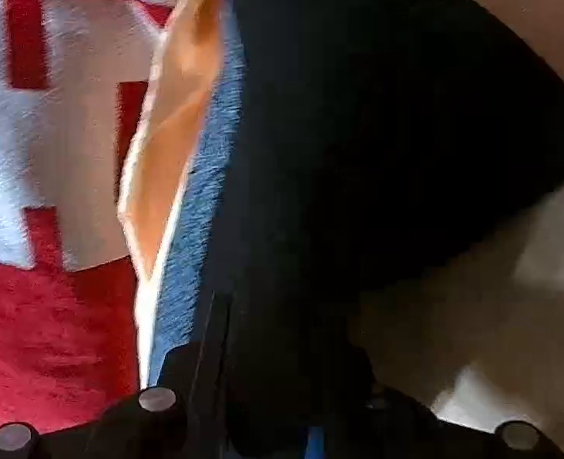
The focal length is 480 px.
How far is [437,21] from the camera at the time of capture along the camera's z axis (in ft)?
0.317

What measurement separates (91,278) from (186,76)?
15.5 centimetres

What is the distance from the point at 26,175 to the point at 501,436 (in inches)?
9.44

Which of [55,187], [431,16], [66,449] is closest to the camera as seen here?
[66,449]

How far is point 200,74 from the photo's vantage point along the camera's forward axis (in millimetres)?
202

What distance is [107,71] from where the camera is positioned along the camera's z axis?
0.212 metres

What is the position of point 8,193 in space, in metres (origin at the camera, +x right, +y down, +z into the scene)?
(-0.148, -0.017, 0.227)

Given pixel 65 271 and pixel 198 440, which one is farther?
pixel 65 271

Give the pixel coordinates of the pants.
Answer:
(350, 92)

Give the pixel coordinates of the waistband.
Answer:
(204, 187)

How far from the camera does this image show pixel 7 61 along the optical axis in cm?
18.8

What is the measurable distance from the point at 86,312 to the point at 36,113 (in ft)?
0.500

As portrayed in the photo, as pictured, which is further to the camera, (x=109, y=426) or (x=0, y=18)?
(x=0, y=18)

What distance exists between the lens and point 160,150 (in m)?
0.224

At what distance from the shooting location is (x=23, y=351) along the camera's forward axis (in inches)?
12.67

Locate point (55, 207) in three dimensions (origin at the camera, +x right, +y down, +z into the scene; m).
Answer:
(-0.125, -0.011, 0.243)

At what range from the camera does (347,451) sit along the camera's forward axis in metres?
0.075

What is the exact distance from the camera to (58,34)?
7.45 inches
